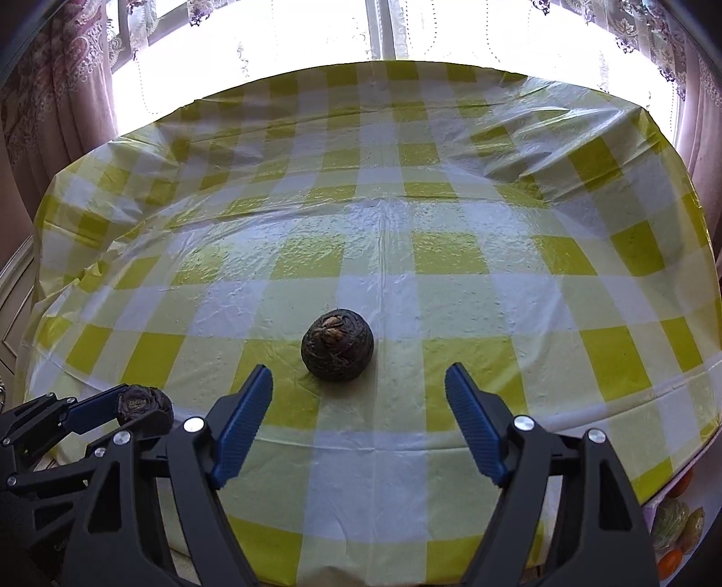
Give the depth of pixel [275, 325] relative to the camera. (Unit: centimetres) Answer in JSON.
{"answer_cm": 17.9}
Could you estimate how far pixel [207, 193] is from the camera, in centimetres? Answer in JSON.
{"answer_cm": 38.3}
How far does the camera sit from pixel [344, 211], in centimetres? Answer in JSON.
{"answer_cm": 27.1}
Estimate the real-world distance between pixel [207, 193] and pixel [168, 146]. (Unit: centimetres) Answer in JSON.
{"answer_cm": 21.1}
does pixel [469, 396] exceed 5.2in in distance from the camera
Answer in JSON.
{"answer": false}
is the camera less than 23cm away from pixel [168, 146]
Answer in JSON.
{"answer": false}
